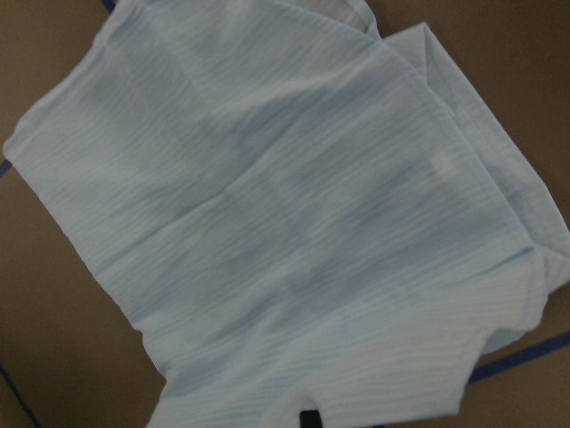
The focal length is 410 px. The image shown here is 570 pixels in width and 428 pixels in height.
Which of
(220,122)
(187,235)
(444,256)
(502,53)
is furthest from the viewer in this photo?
(187,235)

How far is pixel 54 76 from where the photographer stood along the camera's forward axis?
0.387 m

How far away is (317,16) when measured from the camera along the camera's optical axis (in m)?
0.308

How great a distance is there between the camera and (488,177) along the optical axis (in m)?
0.295

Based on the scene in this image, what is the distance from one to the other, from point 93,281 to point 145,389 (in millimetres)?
125

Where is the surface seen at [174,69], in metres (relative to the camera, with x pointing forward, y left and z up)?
(0.347, 0.094, 0.120)

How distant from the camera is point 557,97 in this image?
0.275 m

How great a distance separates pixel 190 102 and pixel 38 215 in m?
0.215

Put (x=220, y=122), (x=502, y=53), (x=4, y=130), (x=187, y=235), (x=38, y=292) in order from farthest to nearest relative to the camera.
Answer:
(x=38, y=292) > (x=4, y=130) > (x=187, y=235) > (x=220, y=122) > (x=502, y=53)

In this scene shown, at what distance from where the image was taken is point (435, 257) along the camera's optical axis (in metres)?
0.314

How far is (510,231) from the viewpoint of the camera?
29.6cm

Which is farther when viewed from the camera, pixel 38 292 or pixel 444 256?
pixel 38 292

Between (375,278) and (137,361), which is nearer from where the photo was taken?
(375,278)

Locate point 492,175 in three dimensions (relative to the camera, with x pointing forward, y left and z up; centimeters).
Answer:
(29.4, -14.7, 2.7)

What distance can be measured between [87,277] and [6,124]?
0.574 ft

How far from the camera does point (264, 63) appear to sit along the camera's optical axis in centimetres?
32.3

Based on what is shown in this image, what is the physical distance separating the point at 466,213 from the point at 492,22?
0.132 meters

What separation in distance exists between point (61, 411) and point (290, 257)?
349mm

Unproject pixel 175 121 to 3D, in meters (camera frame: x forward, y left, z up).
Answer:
(0.357, 0.095, 0.079)

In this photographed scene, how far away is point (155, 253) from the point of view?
0.384 m

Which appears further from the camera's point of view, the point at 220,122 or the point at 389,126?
the point at 220,122

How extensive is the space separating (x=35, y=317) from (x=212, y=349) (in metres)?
0.223

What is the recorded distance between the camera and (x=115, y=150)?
1.252ft
